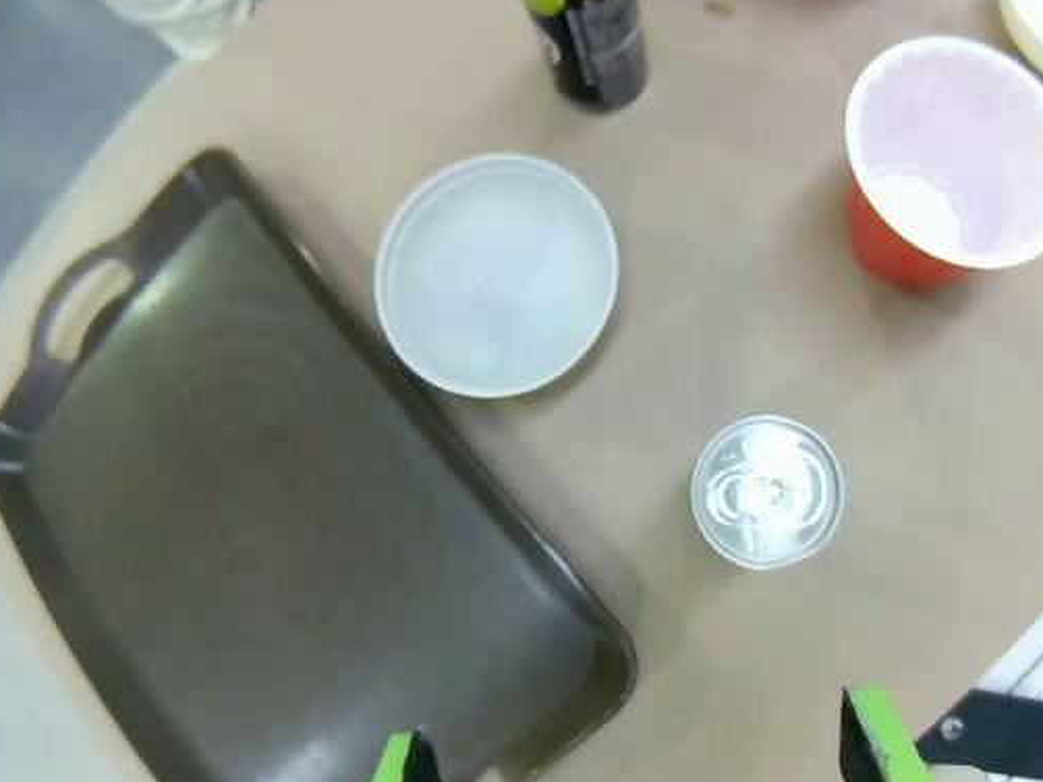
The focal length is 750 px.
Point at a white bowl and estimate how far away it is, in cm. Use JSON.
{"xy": [496, 272], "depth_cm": 35.1}
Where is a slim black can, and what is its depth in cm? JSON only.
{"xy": [585, 7], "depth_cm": 28.6}
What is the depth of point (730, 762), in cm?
36.1
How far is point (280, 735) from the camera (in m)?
0.359
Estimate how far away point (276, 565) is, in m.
0.359
